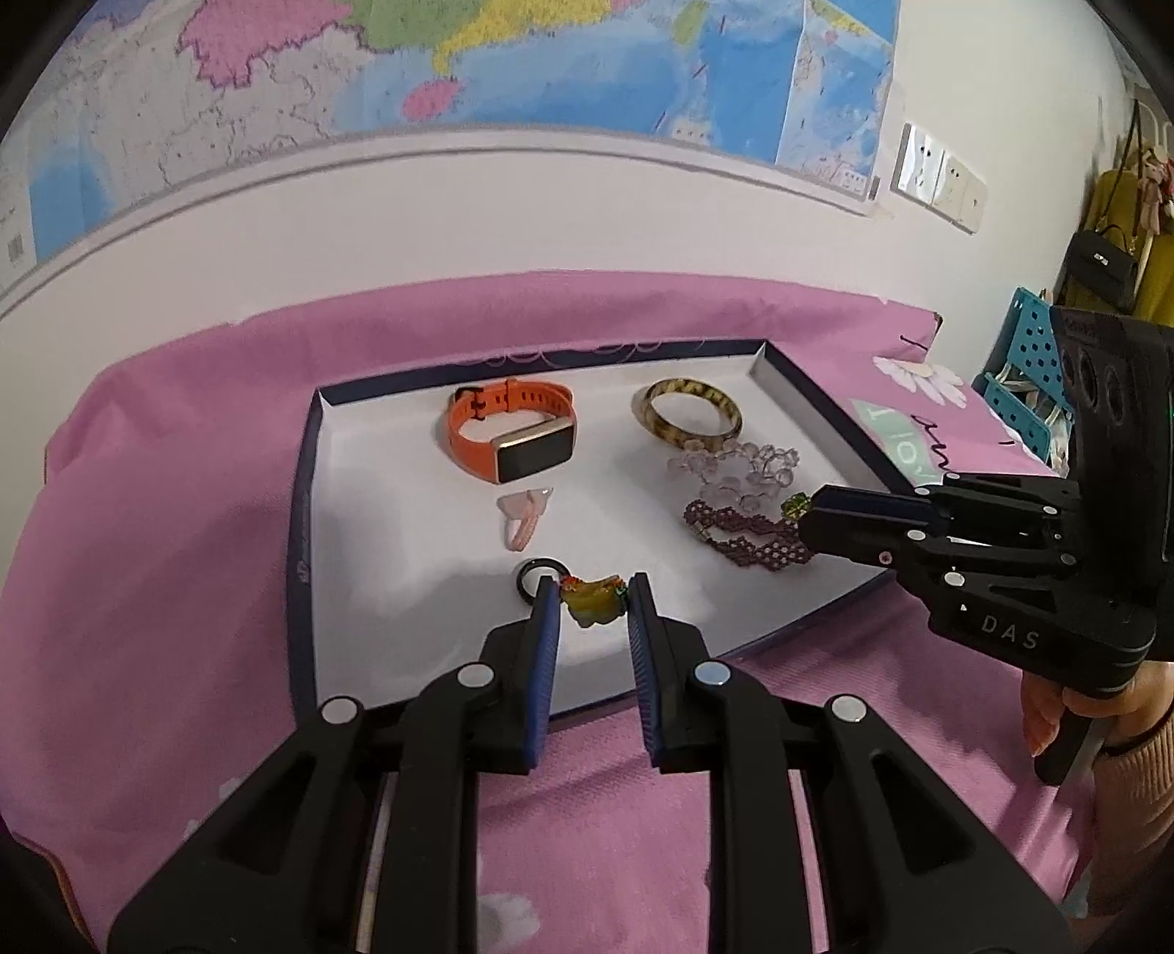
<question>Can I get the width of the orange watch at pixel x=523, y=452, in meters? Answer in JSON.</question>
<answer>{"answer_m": 0.062}</answer>
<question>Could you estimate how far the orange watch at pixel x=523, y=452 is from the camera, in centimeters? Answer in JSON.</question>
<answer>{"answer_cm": 20.7}</answer>
